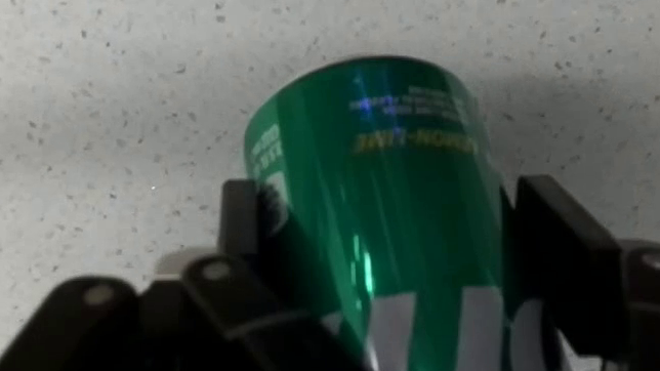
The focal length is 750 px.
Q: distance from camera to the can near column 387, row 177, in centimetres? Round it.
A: 15
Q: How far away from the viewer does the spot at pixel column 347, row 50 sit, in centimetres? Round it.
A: 27
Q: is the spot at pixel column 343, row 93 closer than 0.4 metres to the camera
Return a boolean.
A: True
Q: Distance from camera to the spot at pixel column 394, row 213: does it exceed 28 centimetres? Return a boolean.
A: False
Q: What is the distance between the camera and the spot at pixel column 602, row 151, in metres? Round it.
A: 0.30
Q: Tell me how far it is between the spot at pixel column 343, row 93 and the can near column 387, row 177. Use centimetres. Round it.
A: 2
